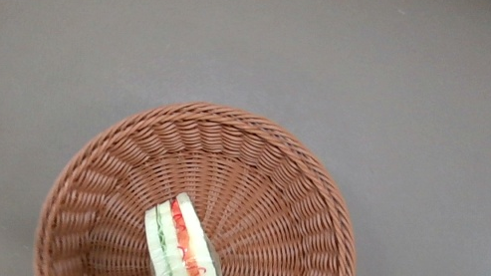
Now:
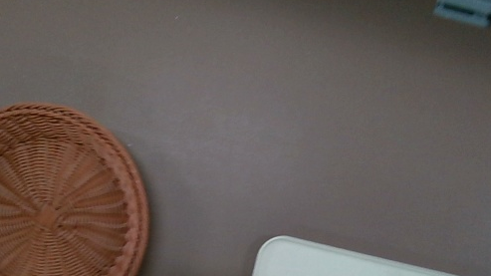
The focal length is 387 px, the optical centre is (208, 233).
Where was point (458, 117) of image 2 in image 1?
out of view
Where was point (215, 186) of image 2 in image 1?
[416, 243]
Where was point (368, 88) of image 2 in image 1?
out of view
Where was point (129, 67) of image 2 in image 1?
[329, 69]
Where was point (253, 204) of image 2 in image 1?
[460, 271]
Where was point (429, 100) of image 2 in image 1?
out of view
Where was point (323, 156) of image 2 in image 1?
out of view
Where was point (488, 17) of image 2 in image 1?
out of view
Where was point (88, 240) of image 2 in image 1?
out of view
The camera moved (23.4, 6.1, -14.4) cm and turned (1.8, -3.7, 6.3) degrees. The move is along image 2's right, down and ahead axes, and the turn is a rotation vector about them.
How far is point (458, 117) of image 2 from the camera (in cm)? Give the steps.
Match in image 1: out of view, so can't triangulate
Depth by eye: about 51.1 cm
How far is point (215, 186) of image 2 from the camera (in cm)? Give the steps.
Match in image 1: (416, 243)
Lens distortion: small
With the camera's turn undone = (416, 243) rotated by (-1.8, 3.7, -6.3) degrees = (450, 231)
Shift in x = 450 - 215 = 235 px
Pixels from centre = 450 - 208 = 242 px
Depth = (focal length * move right - pixels from centre * move ahead) / shift = (387 * 23.4 - 242 * (-14.4)) / 235 = (9055.8 - (-3484.8)) / 235 = 12540.6 / 235 = 53.4 cm
